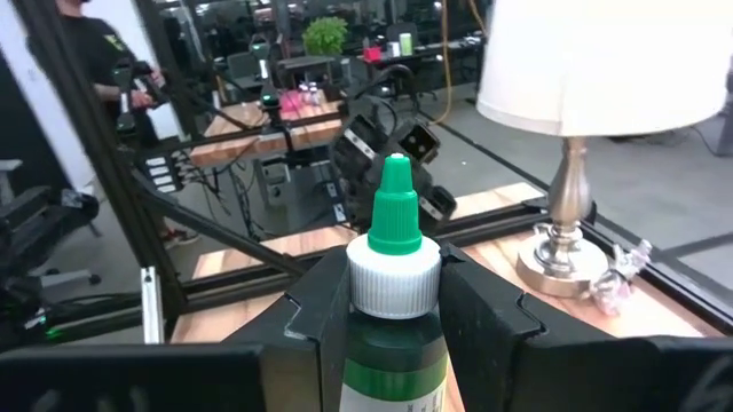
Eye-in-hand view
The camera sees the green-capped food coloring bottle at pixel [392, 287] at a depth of 0.1 m.
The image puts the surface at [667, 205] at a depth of 2.2 m.
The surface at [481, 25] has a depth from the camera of 4.3 m.
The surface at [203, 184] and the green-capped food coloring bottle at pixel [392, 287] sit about 1.8 m from each other.
